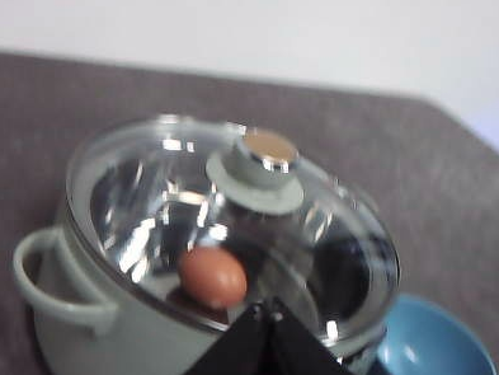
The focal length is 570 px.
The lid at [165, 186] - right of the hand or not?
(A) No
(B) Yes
A
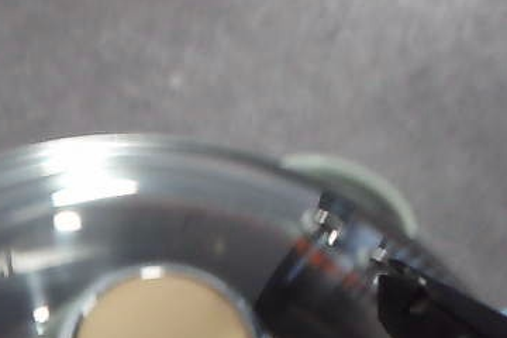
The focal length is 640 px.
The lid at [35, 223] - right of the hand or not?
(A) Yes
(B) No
B
